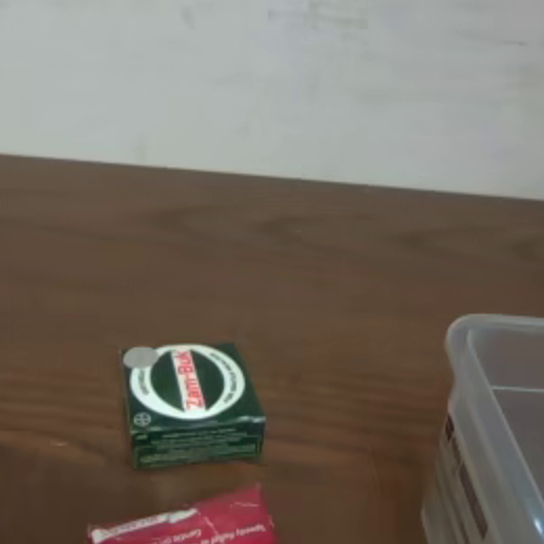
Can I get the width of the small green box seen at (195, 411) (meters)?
about 0.062 meters
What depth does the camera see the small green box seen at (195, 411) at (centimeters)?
about 32.1 centimeters
